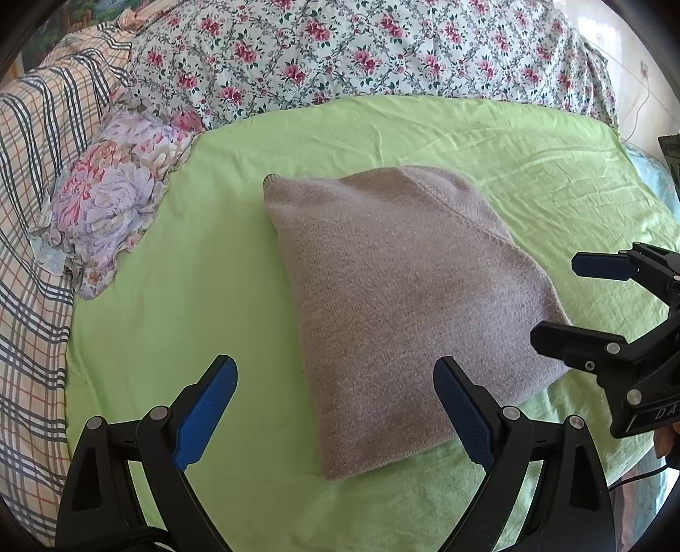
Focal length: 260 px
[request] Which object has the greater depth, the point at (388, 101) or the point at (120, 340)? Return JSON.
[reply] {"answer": "point at (388, 101)"}
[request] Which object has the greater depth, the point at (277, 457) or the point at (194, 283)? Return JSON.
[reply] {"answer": "point at (194, 283)"}
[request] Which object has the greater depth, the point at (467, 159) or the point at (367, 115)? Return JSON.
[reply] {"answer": "point at (367, 115)"}
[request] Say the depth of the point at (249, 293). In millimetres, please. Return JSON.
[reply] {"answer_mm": 259}
